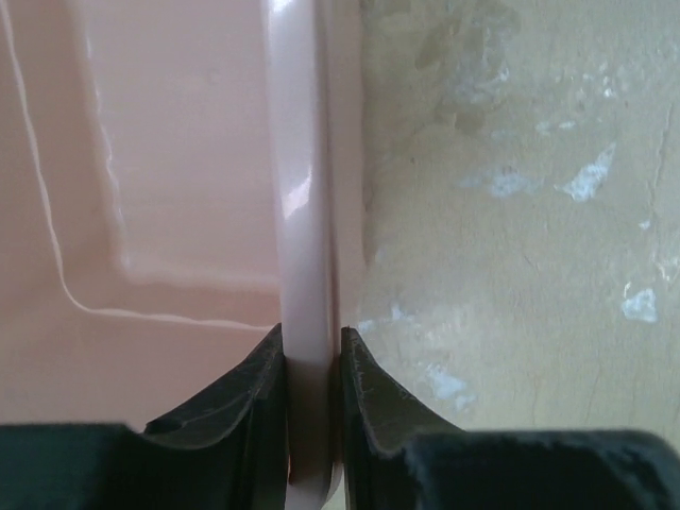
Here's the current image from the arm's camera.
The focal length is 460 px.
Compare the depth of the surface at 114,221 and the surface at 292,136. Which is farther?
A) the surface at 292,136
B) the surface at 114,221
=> B
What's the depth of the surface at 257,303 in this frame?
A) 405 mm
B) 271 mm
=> B
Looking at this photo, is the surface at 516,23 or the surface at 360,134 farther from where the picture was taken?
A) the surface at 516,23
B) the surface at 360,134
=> B
